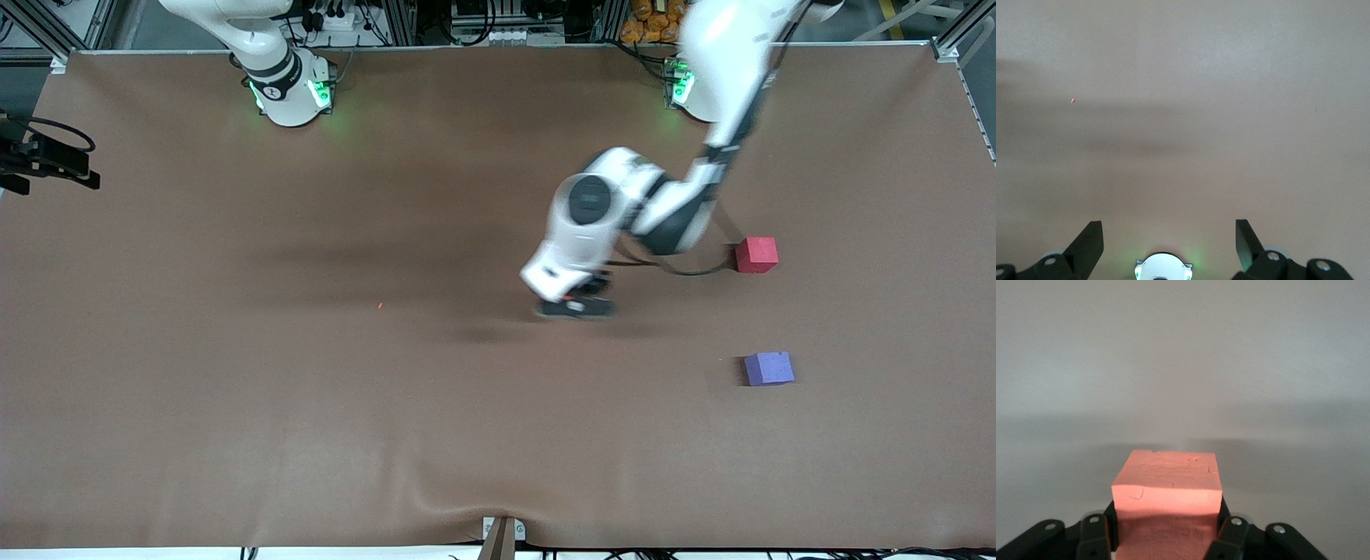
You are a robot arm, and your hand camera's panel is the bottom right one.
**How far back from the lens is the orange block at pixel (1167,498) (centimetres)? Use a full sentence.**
The camera is separated from the orange block at pixel (1167,498) by 12.8 centimetres.

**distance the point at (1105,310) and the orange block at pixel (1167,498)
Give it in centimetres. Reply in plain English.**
Straight-line distance, the point at (1105,310) to the orange block at pixel (1167,498): 23.4 centimetres.

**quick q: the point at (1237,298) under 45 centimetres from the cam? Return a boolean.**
True

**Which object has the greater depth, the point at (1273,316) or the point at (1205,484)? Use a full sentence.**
As for the point at (1273,316) and the point at (1205,484), the farther away is the point at (1273,316).

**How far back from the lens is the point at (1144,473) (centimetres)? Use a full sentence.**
The point at (1144,473) sits 14.2 centimetres from the camera.

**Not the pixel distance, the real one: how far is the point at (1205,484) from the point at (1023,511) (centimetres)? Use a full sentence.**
The Euclidean distance from the point at (1205,484) to the point at (1023,511) measures 28.7 centimetres.

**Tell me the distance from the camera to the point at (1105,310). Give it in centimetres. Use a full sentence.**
From where the picture was taken, the point at (1105,310) is about 26.1 centimetres away.

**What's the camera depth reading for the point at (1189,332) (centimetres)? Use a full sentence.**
From the lens, the point at (1189,332) is about 26.2 centimetres away.

